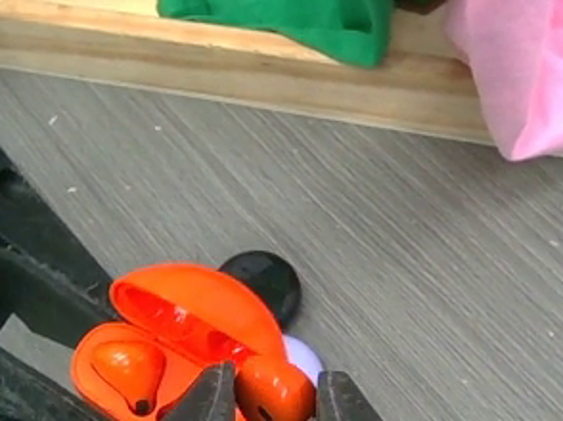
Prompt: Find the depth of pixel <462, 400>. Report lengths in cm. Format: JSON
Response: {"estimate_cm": 37.1}

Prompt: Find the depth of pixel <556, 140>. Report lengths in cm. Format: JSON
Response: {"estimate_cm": 37.0}

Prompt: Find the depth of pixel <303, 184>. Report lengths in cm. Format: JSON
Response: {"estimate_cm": 44.6}

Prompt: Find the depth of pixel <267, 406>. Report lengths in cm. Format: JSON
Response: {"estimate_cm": 13.7}

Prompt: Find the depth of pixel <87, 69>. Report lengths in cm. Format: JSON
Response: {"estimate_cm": 49.1}

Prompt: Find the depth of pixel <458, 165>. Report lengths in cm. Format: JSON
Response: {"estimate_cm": 44.4}

